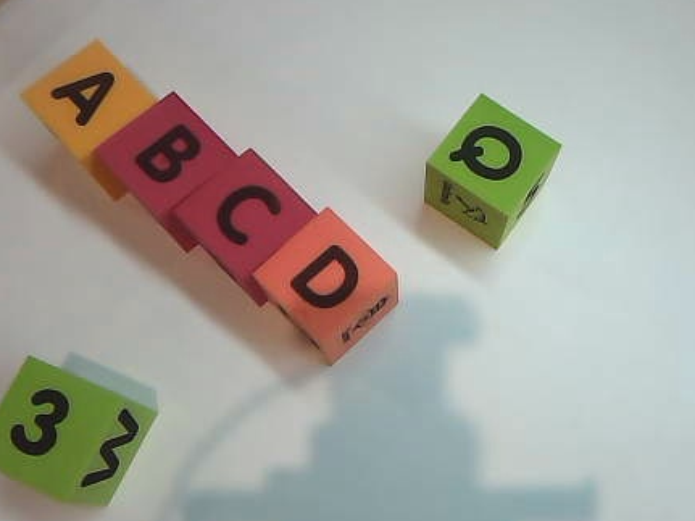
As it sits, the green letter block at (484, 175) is 2.0 inches tall.
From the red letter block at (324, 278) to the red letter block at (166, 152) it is 4.1 inches.
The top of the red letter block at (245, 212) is 2.0 inches above the tabletop.
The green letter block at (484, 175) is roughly 2.2 inches across.
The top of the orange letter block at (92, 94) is 2.0 inches above the tabletop.
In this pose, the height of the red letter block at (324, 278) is 2.0 inches.
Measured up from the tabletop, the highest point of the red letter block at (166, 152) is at 2.0 inches.
